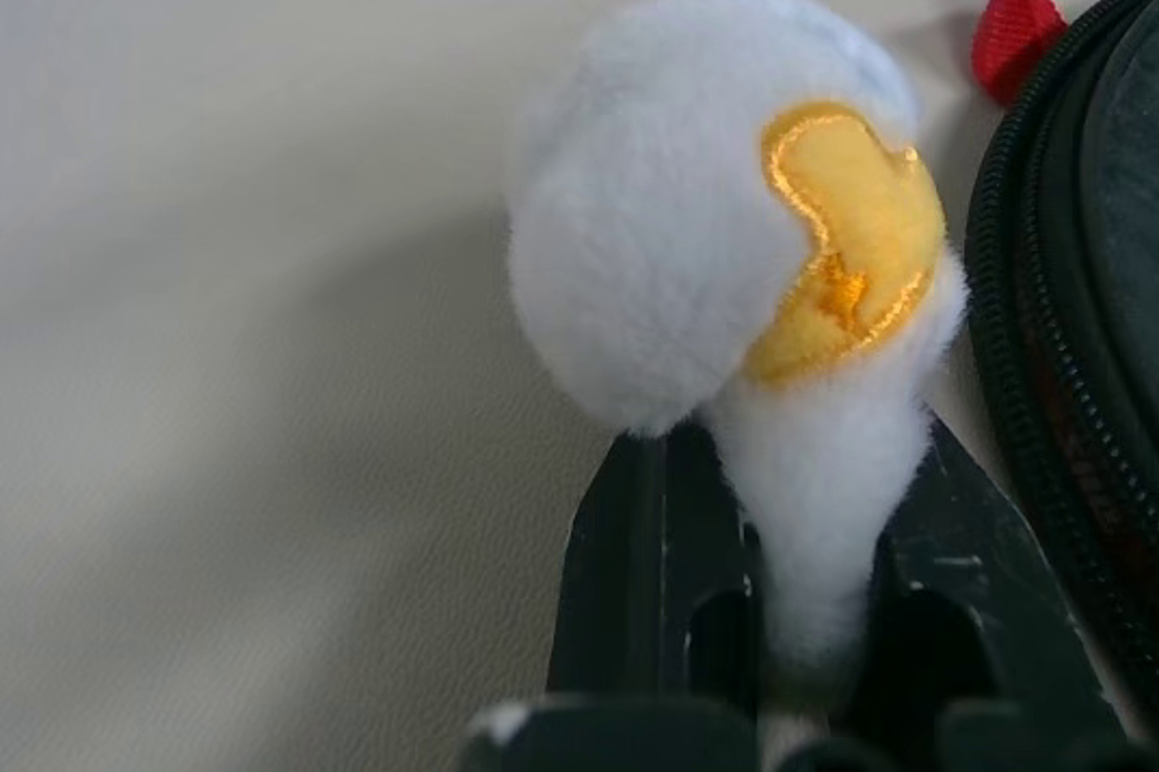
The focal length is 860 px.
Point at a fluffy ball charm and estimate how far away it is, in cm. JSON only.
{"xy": [725, 202], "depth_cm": 6.2}
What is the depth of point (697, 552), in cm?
6.3
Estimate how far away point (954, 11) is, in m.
0.157
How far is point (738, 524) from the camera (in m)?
0.066
